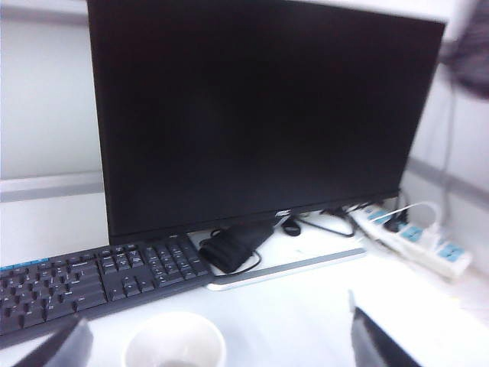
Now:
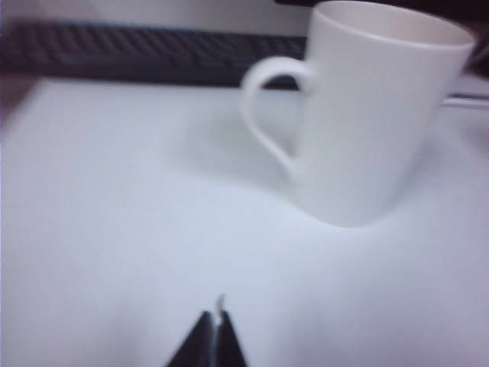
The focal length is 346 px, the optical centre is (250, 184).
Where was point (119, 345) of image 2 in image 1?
out of view
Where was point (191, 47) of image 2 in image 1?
[34, 294]
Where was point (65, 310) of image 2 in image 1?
out of view
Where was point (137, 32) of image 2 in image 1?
out of view
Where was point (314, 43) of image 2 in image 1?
out of view
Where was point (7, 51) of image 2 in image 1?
out of view
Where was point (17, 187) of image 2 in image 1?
out of view
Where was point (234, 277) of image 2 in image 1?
out of view
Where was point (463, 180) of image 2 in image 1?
out of view
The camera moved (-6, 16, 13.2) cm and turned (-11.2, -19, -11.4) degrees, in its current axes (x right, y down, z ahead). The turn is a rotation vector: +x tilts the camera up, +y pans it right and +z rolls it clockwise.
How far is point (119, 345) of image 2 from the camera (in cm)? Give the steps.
Match in image 1: out of view, so can't triangulate
Estimated depth: about 16.0 cm
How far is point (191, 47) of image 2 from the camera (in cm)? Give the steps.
Match in image 1: (34, 294)
Lens distortion: small
With the camera's turn undone = (34, 294) rotated by (11.2, 19, 11.4) degrees = (166, 186)
Shift in y = 186 - 47 = 139 px
Pixels from centre = 186 - 184 = 2 px
Depth = (focal length * move down - pixels from centre * move ahead) / shift = (346 * 16 - 2 * 13.2) / 139 = (5536 - 26.4) / 139 = 5509.6 / 139 = 39.6 cm
